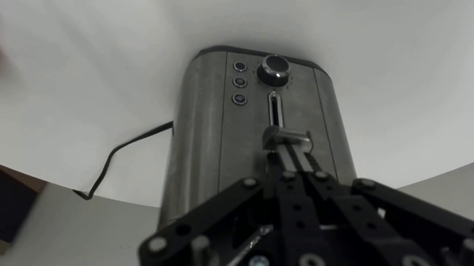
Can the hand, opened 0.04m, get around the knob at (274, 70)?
Yes.
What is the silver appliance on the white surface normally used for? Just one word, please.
Toasting
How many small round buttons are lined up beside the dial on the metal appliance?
Three buttons
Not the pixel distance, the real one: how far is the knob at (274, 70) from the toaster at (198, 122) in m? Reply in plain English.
Best guess: 0.077m.
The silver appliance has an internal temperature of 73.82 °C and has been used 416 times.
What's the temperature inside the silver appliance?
The temperature inside it is 73.82 °C.
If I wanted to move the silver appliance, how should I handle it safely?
Unplug it and let it cool first
